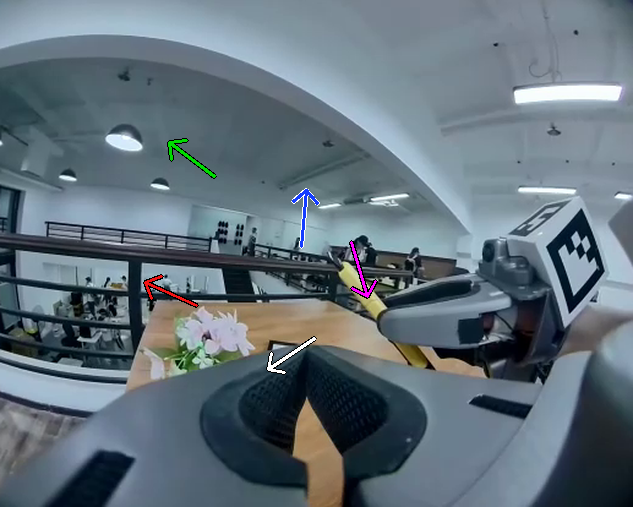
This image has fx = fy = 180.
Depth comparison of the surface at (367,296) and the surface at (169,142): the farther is the surface at (169,142).
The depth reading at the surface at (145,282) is 3.76 m.
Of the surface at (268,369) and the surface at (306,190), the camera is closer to the surface at (268,369).
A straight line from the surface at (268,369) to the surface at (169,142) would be 5.55 m long.
